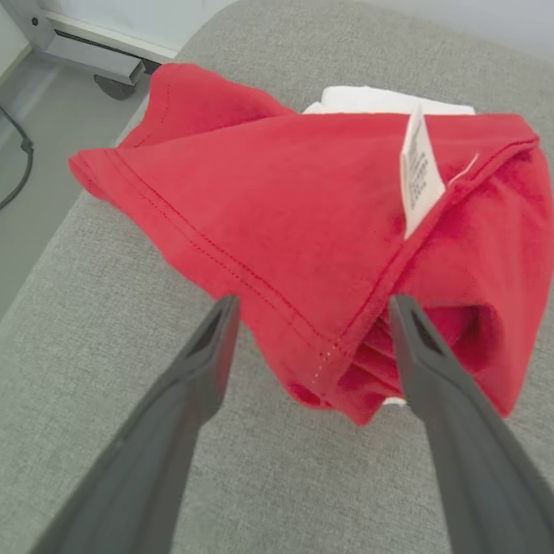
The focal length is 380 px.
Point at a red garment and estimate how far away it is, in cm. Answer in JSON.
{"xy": [255, 185], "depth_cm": 15.1}
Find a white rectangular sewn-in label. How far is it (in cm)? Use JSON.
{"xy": [423, 187], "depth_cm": 11.0}
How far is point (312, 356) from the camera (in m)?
0.117
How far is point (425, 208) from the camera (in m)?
0.114
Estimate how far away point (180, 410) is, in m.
0.070
